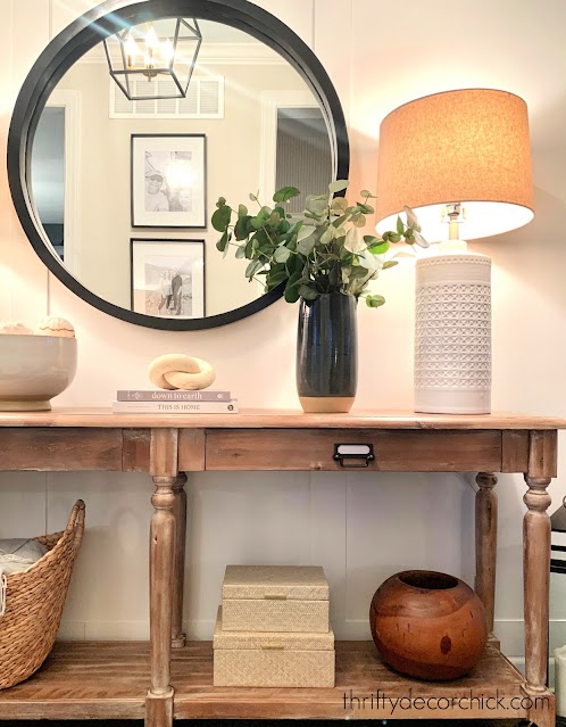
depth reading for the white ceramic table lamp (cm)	207
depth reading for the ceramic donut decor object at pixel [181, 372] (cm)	213
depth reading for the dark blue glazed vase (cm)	210
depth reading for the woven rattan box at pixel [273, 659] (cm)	207
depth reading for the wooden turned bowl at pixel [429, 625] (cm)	204
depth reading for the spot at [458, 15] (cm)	242
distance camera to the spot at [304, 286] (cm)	211
